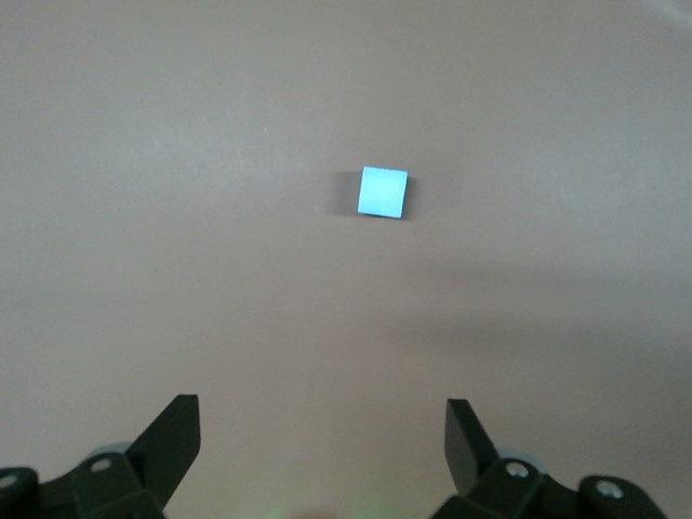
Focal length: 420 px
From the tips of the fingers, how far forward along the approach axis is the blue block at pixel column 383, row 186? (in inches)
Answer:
16.1 inches.
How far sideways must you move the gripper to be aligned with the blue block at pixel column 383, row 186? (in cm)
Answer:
5.5 centimeters right.
